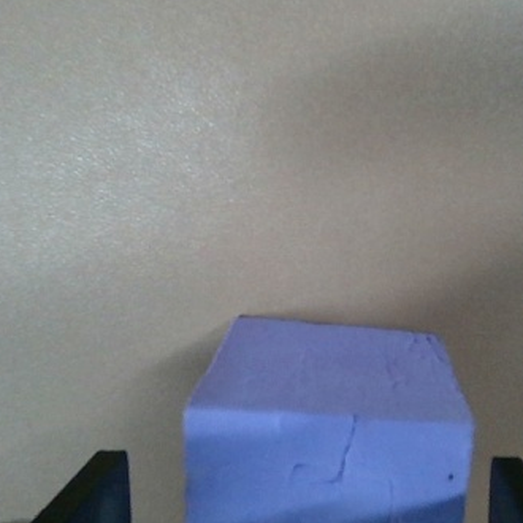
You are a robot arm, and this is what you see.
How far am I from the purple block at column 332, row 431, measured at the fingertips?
1.6 inches
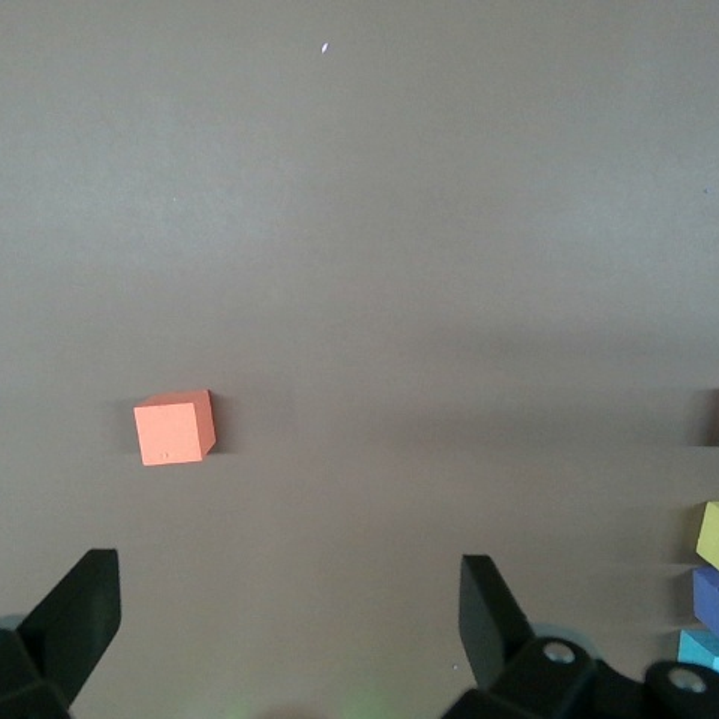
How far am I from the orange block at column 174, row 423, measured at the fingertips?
16.7 inches
